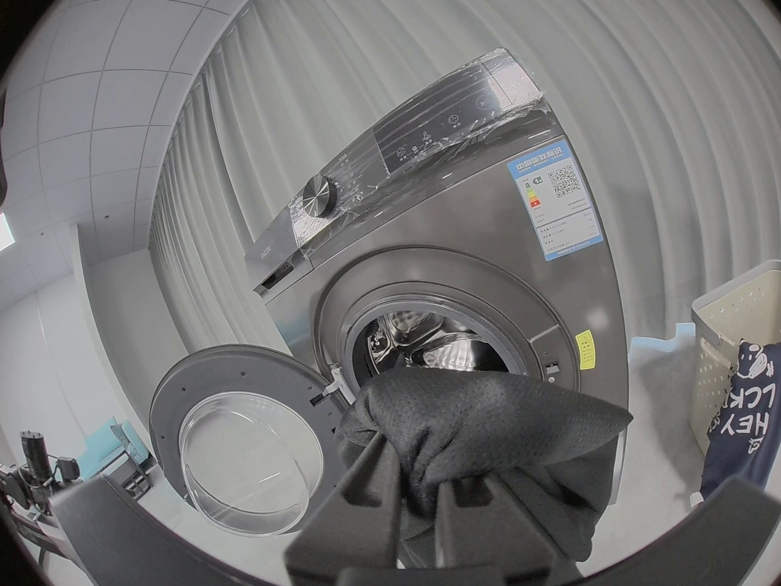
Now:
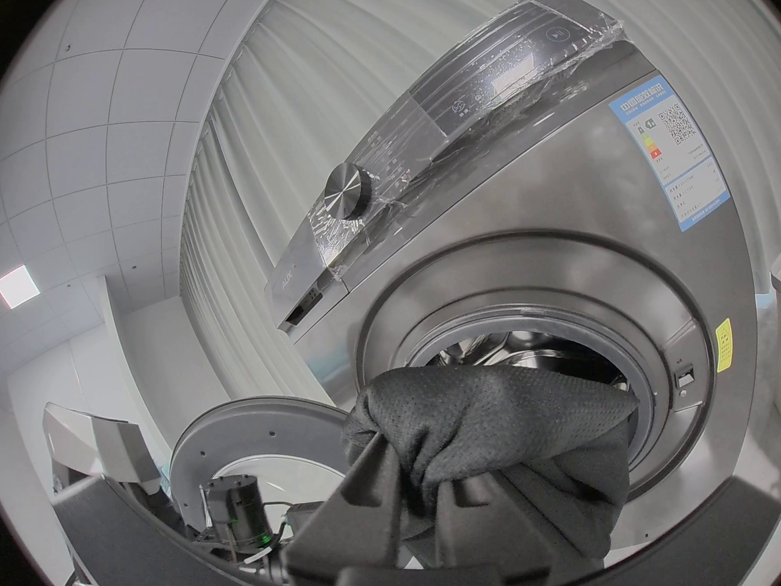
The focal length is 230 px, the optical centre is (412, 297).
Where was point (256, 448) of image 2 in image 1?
[230, 385]
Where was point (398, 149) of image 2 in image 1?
[357, 174]
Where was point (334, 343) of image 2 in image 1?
[299, 306]
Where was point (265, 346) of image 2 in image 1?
[232, 305]
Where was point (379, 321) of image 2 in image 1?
[333, 293]
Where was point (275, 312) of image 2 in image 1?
[251, 276]
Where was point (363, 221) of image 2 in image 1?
[328, 220]
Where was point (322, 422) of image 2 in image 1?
[283, 367]
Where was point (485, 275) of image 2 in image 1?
[407, 270]
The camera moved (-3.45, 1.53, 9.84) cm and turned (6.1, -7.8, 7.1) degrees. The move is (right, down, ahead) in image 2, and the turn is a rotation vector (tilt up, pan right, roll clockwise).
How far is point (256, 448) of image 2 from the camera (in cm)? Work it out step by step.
Match in image 1: (230, 385)
Lens distortion: too large to triangulate
Depth ≈ 25.4 cm
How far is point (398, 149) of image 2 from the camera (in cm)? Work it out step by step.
Match in image 1: (357, 174)
Lens distortion: too large to triangulate
Depth ≈ 18.4 cm
